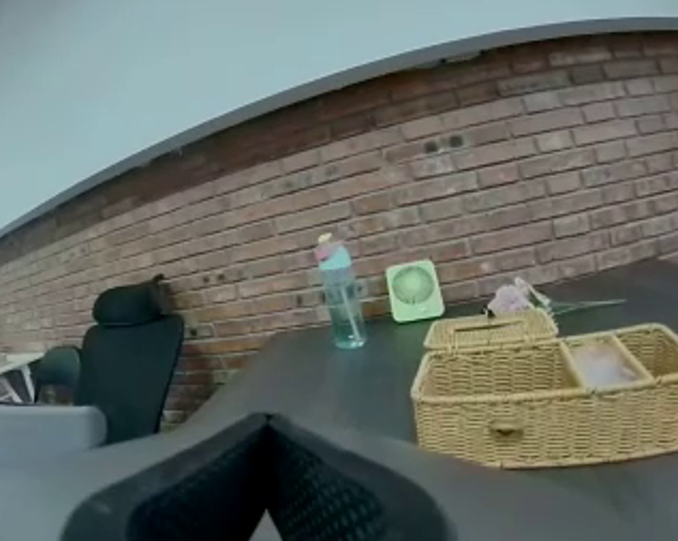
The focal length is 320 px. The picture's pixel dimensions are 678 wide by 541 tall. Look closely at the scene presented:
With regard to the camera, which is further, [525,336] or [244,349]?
[244,349]

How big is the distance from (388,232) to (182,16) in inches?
36.95

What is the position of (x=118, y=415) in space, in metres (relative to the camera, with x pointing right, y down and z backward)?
(-0.660, 0.463, -0.803)

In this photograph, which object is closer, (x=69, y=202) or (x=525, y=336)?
(x=525, y=336)

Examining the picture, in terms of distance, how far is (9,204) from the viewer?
1.008m

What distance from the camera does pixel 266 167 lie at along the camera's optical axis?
3.139 ft

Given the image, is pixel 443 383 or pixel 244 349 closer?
pixel 443 383

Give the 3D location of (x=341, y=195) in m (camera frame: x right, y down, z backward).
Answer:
(0.009, -0.219, -0.940)

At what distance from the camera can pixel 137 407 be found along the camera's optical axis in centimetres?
79.9

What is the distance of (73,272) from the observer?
1145mm

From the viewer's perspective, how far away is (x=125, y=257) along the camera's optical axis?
108.5 cm

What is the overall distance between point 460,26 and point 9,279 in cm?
232.0

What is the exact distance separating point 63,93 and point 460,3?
1.398 meters

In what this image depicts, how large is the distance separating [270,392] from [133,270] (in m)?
0.849

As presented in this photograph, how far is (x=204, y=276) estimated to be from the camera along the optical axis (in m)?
1.044

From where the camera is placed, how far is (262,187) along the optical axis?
0.968m

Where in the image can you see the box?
(559, 390)

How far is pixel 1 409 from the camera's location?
0.305 ft
